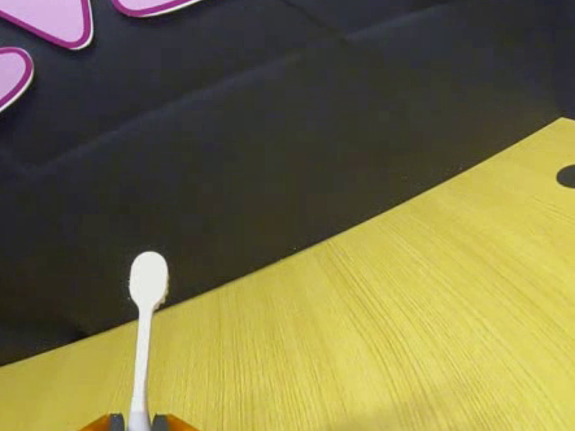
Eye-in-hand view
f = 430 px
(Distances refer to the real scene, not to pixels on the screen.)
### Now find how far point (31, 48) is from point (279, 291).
About 36.7cm

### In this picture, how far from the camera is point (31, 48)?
About 30.2cm

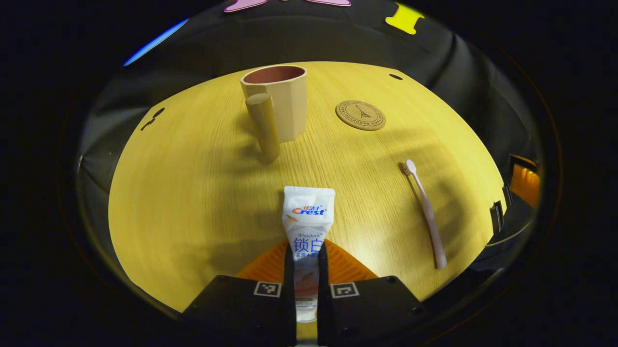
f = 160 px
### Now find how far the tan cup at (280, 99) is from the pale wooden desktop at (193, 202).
About 17.9cm

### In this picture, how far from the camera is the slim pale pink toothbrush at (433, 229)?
About 14.0cm

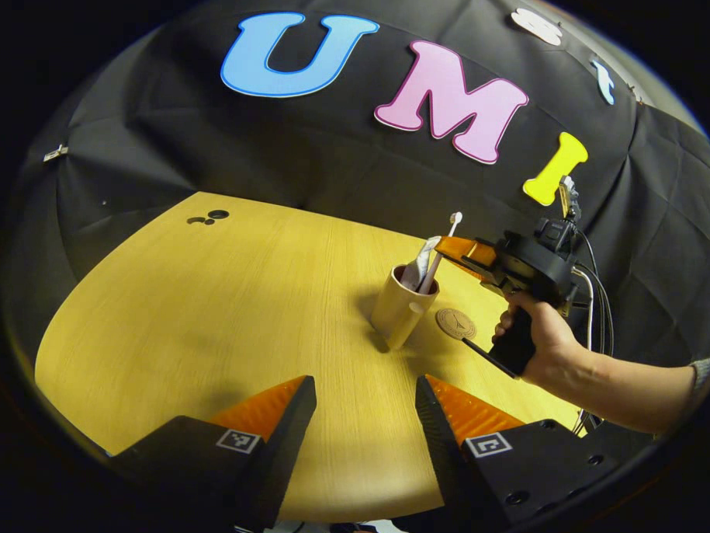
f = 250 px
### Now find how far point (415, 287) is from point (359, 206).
About 40.7cm

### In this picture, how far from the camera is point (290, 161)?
About 57.0cm

